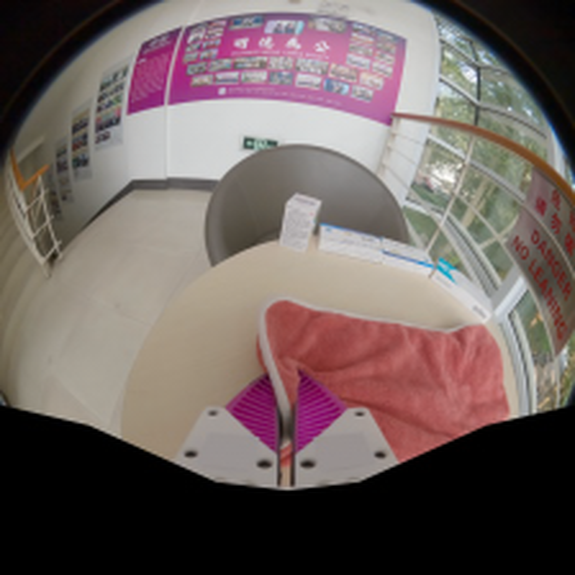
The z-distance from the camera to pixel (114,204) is 77 inches.
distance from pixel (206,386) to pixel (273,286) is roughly 6 inches
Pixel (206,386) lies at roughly 7 inches from the camera.
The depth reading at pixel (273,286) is 11 inches.
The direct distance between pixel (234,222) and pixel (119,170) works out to 105 inches.
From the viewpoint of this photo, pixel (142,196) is 80 inches away.
